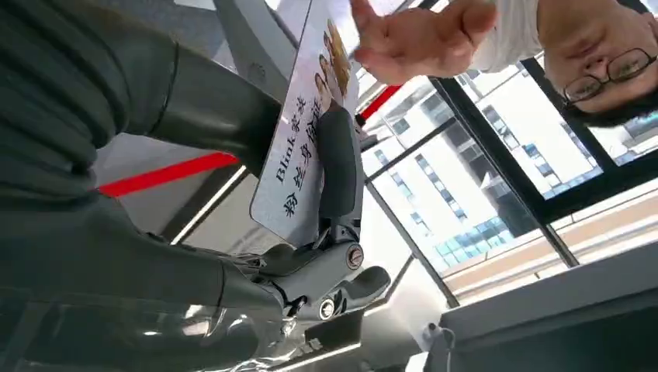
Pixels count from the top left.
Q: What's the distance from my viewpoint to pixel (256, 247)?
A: 142.2 inches
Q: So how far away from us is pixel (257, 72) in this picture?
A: 52.9 inches
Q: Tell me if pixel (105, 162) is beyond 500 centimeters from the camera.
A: no
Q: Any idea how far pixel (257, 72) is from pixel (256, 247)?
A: 101.3 inches
